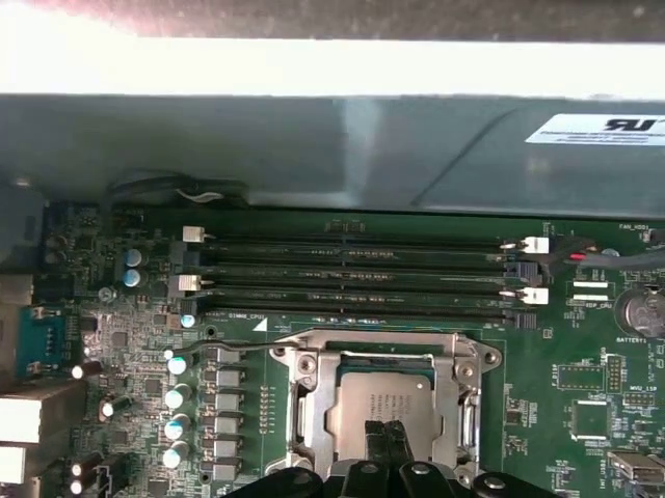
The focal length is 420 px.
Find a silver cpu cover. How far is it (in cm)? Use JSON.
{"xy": [351, 378], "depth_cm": 17.6}
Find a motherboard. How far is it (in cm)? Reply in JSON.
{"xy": [234, 341], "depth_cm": 18.7}
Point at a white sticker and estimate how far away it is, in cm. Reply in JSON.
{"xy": [566, 129], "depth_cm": 7.9}
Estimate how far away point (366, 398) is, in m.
0.18
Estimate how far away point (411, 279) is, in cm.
18.3
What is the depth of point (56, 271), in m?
0.19
